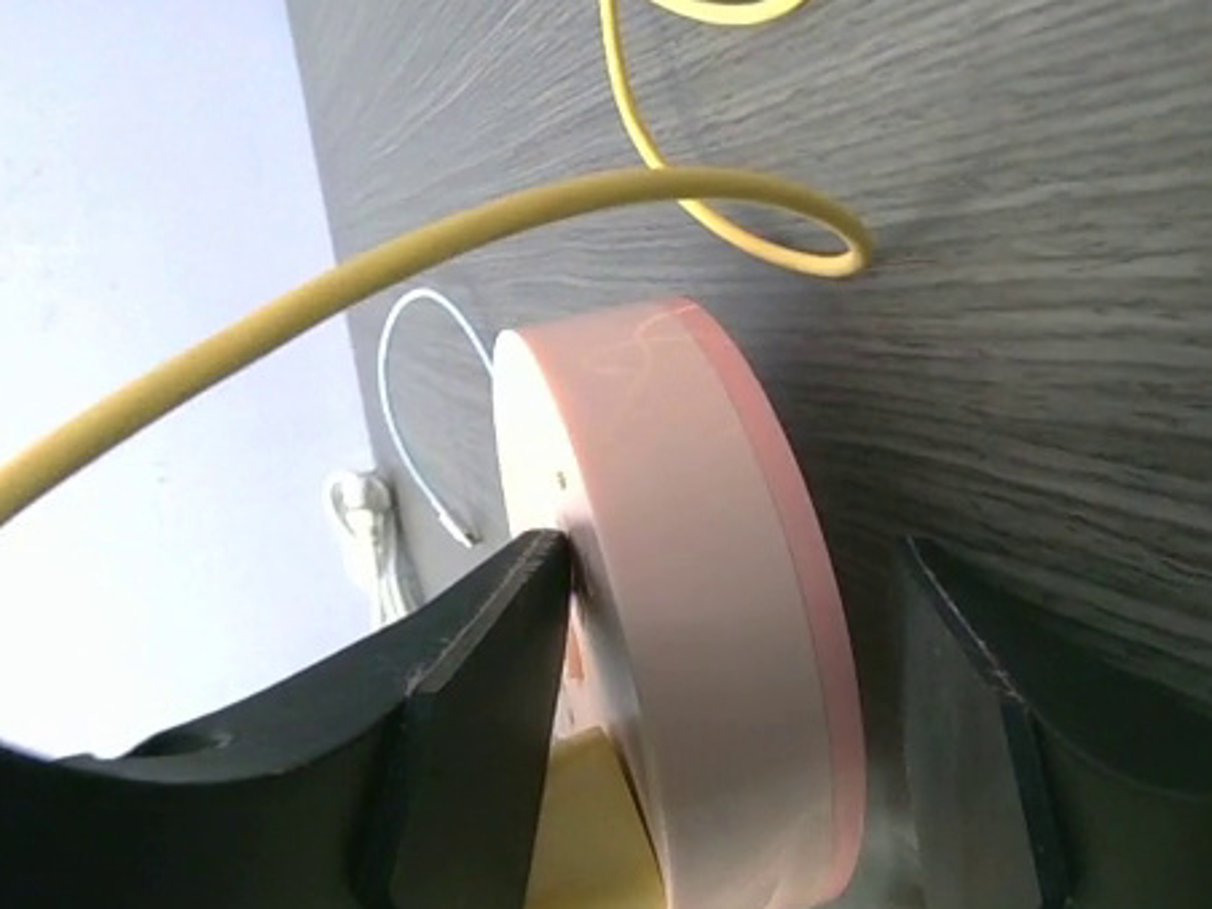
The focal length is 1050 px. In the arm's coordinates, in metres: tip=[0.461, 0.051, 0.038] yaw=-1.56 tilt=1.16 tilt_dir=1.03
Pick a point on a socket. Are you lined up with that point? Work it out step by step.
Socket: at (693, 588)
Going straight down, the gripper lands at: (872, 515)
Gap right in the picture ≈ 0.021 m (measured parallel to the ground, though from here the point appears left of the landing spot)
Gap up in the picture ≈ 0.009 m (measured parallel to the ground, though from here the point appears below the landing spot)
Picture right, in the arm's axes = (cos(yaw), sin(yaw)) = (cos(-1.56), sin(-1.56)) = (0.011, -1.000)
Picture up, in the arm's axes = (-sin(yaw), cos(yaw)) = (1.000, 0.011)
Move = gap right × picture right + gap up × picture up = 0.021 × (0.011, -1.000) + 0.009 × (1.000, 0.011) = (0.009, -0.021) m
Goal = tip + move = (0.461, 0.051) + (0.009, -0.021) = (0.470, 0.030) m
Distance to move = √(0.009² + (-0.021)²) = 0.023 m
Lined up (within 0.02 m)? 0.023 ≥ 0.02, so no
